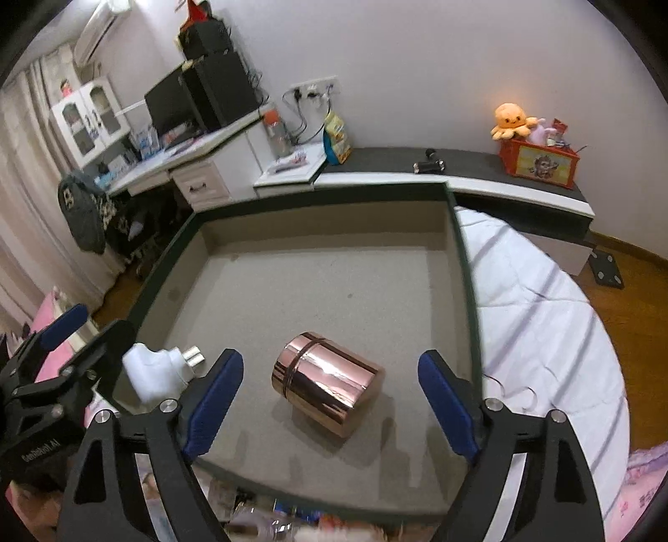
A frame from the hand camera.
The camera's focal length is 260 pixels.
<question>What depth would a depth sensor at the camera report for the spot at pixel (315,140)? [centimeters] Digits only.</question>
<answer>117.7</answer>
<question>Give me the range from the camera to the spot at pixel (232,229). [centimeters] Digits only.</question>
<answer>28.0</answer>
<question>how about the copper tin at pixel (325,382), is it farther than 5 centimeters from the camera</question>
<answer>yes</answer>
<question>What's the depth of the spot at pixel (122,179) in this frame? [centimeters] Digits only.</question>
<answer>132.6</answer>
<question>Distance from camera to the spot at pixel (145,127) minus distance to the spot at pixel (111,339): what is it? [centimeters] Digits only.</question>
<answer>126.0</answer>
